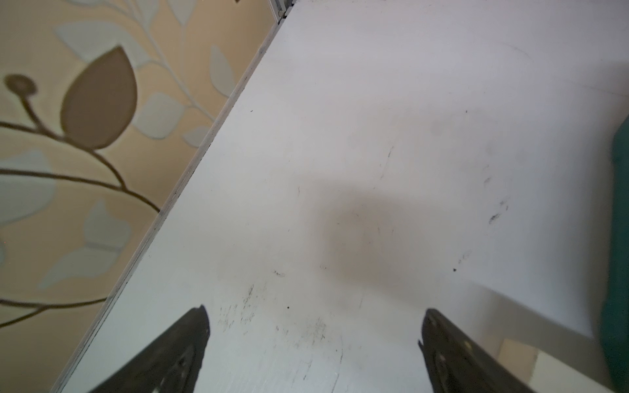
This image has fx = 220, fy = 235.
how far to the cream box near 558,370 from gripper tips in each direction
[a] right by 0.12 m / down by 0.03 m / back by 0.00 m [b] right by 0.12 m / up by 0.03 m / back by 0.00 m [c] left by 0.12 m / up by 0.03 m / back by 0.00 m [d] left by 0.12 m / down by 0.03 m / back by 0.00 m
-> [a] right by 0.12 m / down by 0.03 m / back by 0.00 m
